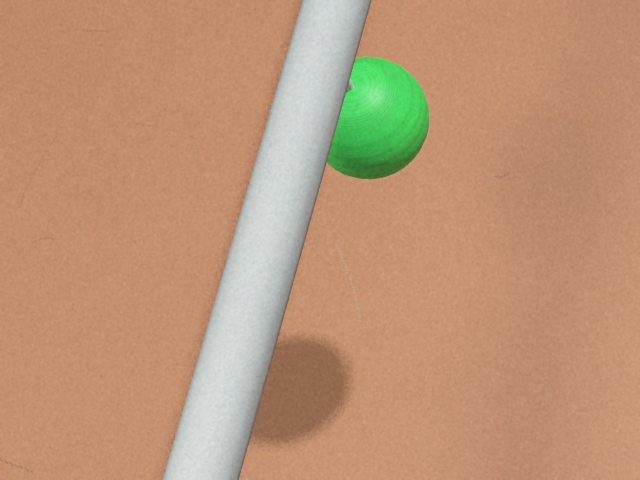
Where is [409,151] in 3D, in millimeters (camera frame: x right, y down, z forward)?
(29, -28, 815)

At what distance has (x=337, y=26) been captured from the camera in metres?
0.776

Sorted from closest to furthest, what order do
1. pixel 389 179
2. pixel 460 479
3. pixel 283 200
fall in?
pixel 283 200 → pixel 460 479 → pixel 389 179

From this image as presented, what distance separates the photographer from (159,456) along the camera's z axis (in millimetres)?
953

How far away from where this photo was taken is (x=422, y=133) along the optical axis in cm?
81.7

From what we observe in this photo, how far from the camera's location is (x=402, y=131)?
0.809 metres

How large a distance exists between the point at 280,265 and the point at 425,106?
10.2 cm

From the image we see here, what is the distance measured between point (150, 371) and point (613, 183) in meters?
0.191

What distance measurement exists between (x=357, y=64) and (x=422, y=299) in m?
0.164

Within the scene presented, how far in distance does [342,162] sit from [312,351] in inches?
6.22

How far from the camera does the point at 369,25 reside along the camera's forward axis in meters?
1.026

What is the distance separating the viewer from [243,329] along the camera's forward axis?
73.0 cm

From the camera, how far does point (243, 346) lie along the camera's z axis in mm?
728

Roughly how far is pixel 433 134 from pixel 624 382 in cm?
13.7

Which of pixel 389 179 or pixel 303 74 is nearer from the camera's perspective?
pixel 303 74

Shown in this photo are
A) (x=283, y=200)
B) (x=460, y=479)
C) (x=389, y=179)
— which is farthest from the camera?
(x=389, y=179)

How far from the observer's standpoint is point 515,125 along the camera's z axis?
38.70 inches

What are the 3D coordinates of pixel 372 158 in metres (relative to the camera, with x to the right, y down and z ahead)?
(0.017, -0.026, 0.811)

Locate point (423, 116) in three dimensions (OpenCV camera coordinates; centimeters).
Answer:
(3.3, -4.0, 81.6)

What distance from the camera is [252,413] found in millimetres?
725

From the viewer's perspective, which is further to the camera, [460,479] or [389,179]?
[389,179]

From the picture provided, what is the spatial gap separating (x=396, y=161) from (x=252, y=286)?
98mm
